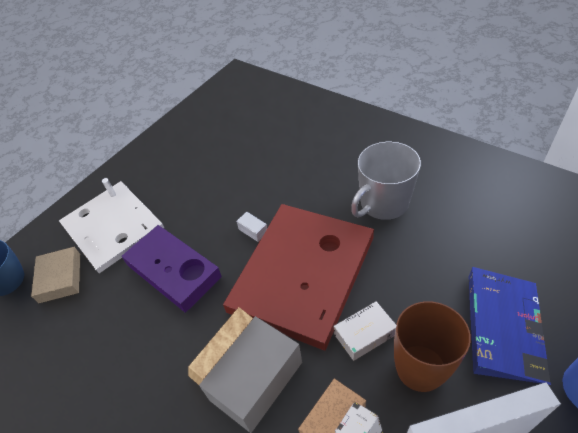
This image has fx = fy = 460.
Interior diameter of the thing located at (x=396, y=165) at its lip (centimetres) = 9.5 centimeters
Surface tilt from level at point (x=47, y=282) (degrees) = 0°
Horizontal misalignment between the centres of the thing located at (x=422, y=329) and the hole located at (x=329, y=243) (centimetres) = 23.3 centimeters
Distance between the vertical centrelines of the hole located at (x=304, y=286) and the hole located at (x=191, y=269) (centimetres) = 18.6 centimeters
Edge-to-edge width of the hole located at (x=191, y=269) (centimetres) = 4.2 centimeters
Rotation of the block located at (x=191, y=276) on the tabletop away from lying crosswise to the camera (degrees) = 39°
